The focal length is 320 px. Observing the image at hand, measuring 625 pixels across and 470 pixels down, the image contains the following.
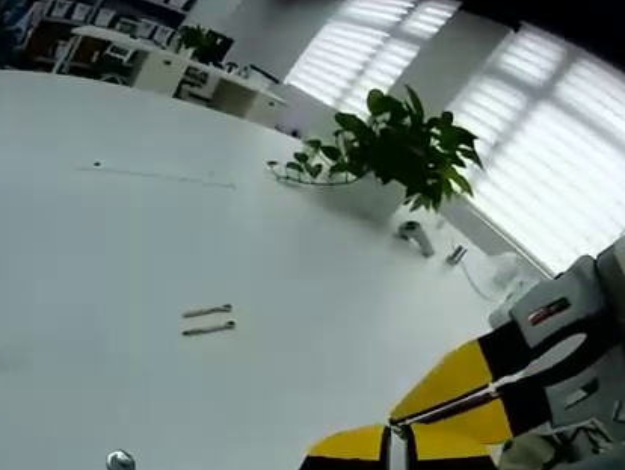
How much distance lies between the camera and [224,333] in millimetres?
267

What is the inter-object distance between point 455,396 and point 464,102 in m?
2.85

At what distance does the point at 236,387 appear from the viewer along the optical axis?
22.3cm

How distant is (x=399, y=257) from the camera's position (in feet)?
2.31

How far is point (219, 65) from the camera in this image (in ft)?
10.45

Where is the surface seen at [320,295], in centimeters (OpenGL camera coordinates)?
(1.0, -7.6, -40.2)

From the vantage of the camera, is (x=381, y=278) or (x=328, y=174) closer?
(x=381, y=278)

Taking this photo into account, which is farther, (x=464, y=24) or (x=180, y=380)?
(x=464, y=24)

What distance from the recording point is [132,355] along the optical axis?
0.20 metres

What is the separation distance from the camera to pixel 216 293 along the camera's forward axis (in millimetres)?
306

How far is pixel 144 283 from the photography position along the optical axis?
0.27 m

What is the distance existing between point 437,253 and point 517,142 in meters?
1.80

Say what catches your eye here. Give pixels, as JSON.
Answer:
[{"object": "cotter pin", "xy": [391, 429]}]

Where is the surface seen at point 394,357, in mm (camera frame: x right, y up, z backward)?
(97, -148, -358)

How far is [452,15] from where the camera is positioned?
8.219 feet

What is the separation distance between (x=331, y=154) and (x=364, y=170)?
0.298 feet

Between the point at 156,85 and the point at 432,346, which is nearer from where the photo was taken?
the point at 432,346

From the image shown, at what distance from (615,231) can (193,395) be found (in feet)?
8.47
